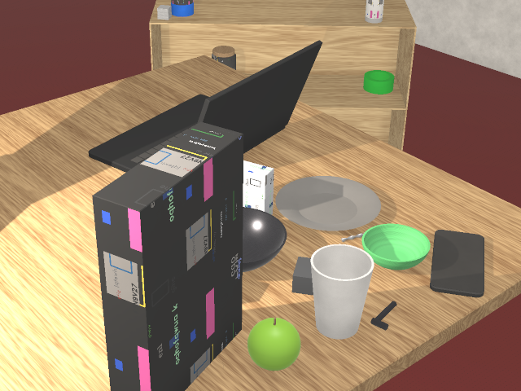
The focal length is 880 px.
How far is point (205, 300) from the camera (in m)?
1.016
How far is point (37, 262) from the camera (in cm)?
125.0
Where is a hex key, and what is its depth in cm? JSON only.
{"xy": [382, 315], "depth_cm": 114.9}
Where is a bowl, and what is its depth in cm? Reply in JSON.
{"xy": [396, 246], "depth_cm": 129.2}
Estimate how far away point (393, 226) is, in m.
1.295
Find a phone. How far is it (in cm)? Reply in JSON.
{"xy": [457, 263], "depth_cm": 125.2}
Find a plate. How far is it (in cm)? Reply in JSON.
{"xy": [328, 203], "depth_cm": 139.6}
